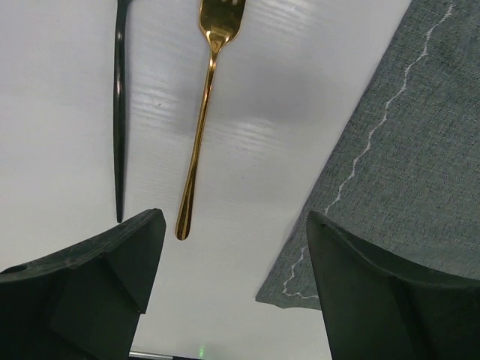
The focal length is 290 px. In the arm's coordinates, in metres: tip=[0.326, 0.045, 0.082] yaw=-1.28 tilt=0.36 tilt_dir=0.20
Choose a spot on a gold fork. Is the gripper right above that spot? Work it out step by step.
Gold fork: pixel (220, 15)
Spot straight below the gripper: (234, 155)
Error right in the picture ≈ -0.006 m
Error up in the picture ≈ 0.088 m
Picture right, in the arm's axes = (cos(yaw), sin(yaw)) = (cos(-1.28), sin(-1.28)) = (0.287, -0.958)
Picture up, in the arm's axes = (-sin(yaw), cos(yaw)) = (0.958, 0.287)
Move = error right × picture right + error up × picture up = -0.006 × (0.287, -0.958) + 0.088 × (0.958, 0.287) = (0.083, 0.031) m
Goal = tip + move = (0.326, 0.045) + (0.083, 0.031) = (0.409, 0.076) m
Length of the move = √(0.083² + 0.031²) = 0.089 m
Lined up (within 0.02 m)? 0.089 ≥ 0.02, so no
